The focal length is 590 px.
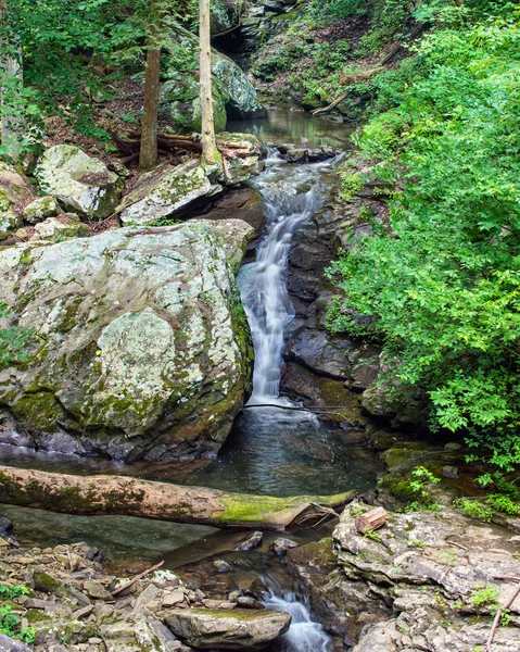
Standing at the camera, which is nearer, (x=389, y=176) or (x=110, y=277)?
(x=389, y=176)

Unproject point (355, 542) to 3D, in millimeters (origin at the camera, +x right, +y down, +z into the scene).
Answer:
(1028, 2331, 6324)

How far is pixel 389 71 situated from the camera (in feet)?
64.2

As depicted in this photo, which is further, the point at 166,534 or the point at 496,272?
the point at 166,534

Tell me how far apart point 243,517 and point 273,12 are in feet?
104

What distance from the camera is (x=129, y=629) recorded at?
16.9 feet

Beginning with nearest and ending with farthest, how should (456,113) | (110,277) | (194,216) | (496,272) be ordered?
(496,272) → (456,113) → (110,277) → (194,216)

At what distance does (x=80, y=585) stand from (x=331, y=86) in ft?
79.5

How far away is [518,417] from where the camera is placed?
694 centimetres

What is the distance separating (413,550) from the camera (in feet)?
19.8

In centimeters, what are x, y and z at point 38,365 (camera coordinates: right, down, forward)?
(-371, 66, 984)

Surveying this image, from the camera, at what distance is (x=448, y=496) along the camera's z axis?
7.15 meters

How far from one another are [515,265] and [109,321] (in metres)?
6.44

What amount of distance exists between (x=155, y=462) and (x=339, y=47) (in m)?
24.5

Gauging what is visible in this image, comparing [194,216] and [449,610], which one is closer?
[449,610]

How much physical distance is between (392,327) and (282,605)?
373 cm

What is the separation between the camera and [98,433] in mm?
9328

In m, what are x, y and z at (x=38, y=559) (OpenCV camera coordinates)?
(-2.33, 2.45, 6.19)

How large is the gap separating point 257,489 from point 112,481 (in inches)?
99.7

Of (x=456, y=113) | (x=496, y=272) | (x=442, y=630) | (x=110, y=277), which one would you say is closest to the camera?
(x=442, y=630)

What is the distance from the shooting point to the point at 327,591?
6289 millimetres

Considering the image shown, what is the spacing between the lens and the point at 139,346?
9.70 m

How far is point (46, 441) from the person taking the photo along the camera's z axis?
9445 millimetres
